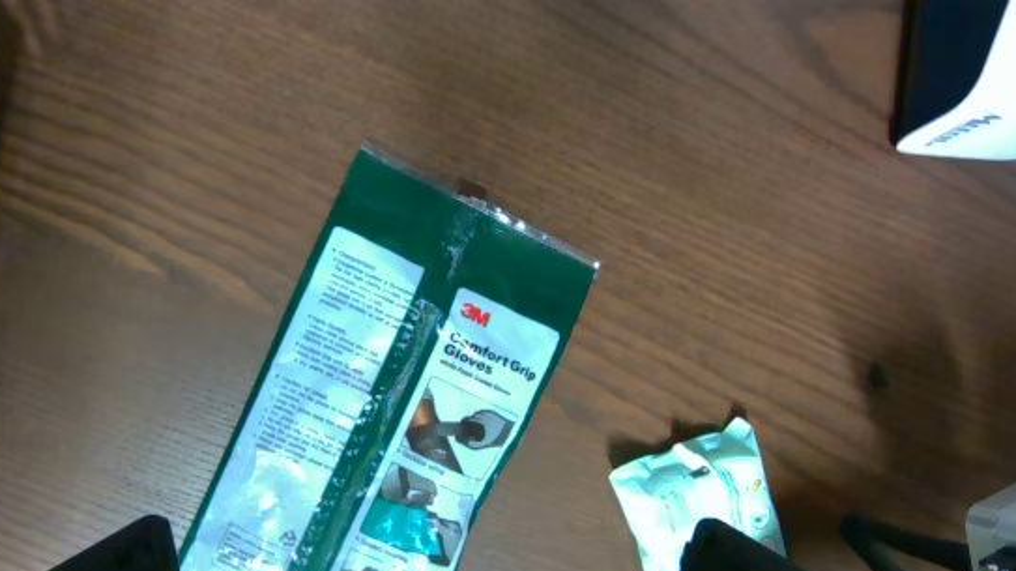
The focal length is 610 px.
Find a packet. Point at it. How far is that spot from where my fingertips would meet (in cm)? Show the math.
Where the fingertips would meet: at (419, 553), depth ≈ 9.5 cm
Packet: at (435, 306), depth ≈ 30.6 cm
Ahead = object depth − fingertip depth = 30.6 − 9.5 = 21.1 cm
Right of the fingertips ≈ 0.6 cm
Down from the fingertips ≈ -5.0 cm
Total distance = √(ahead² + right² + down²) = √(21.1² + 0.6² + (-5.0)²) = 21.7 cm
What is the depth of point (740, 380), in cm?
33.4
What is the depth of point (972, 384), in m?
0.34
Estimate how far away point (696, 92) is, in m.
0.33
